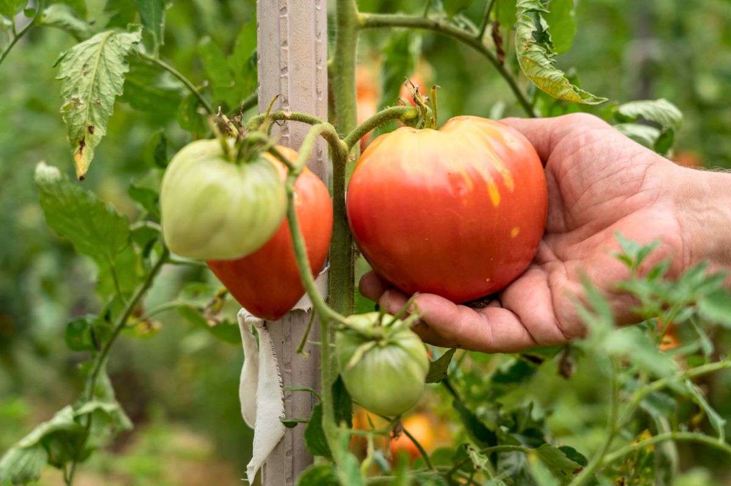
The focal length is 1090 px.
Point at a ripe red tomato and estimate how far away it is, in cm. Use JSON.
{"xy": [449, 207], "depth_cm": 60.3}
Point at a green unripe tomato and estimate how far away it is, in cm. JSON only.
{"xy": [220, 202], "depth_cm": 49.9}
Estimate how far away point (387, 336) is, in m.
0.53
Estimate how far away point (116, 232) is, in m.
0.75
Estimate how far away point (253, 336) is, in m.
0.65
